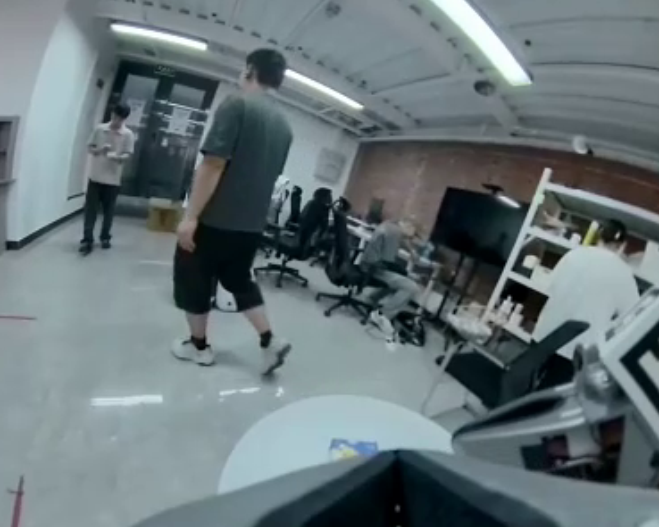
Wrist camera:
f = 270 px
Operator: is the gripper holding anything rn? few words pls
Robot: nothing visible
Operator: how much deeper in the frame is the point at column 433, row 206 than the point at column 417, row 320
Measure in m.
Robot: 0.95
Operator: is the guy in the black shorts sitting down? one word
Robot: No
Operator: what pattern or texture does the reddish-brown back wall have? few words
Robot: brick pattern
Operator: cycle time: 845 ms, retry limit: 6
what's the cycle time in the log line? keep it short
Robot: 845 ms
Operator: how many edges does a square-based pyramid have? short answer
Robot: 8 edges
